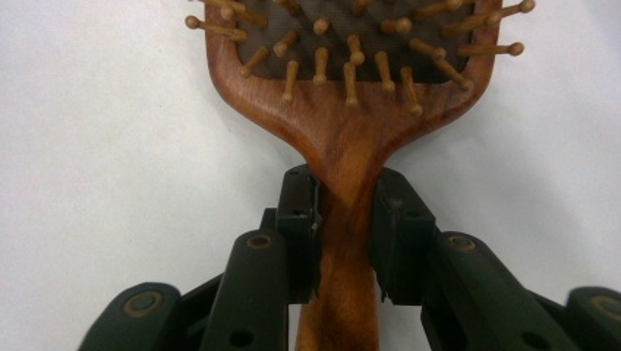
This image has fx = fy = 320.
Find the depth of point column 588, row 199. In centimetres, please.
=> 11.1
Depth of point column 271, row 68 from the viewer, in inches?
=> 3.1
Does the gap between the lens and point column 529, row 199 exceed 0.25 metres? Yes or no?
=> No
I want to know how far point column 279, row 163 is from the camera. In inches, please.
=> 4.1
